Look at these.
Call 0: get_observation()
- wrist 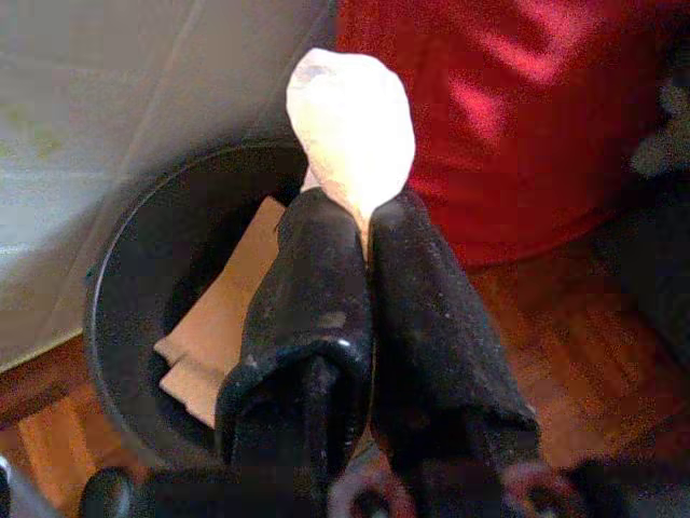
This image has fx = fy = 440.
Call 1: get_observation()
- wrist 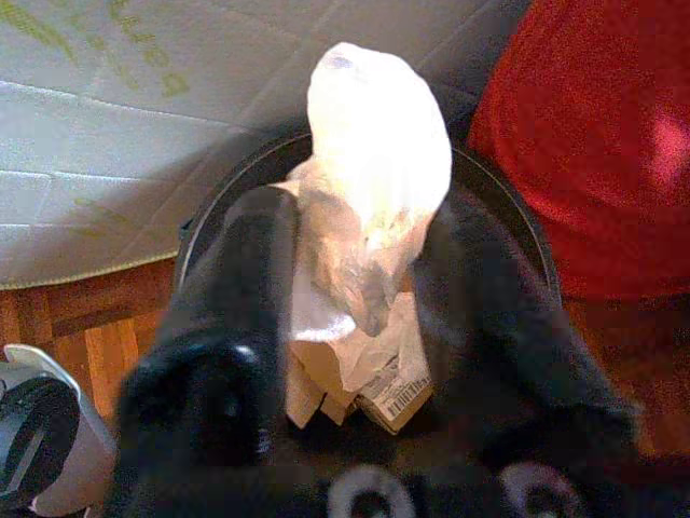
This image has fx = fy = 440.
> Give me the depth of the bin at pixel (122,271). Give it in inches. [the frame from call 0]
roughly 14.5 in
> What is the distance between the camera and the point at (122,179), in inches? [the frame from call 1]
roughly 14.4 in
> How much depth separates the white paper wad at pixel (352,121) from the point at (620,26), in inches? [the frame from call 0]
roughly 6.8 in
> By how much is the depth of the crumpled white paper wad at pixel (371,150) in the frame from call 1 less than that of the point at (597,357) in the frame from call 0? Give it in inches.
19.8 in
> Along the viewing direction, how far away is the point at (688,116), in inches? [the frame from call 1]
roughly 7.6 in
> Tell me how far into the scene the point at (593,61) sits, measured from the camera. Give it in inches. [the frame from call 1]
roughly 7.5 in
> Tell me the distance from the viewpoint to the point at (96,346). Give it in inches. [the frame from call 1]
roughly 24.0 in
